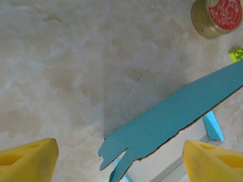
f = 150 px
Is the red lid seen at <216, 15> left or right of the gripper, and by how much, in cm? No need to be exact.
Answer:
Approximately 19 centimeters right.
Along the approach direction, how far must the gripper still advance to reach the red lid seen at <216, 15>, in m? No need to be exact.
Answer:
Approximately 0.25 meters.
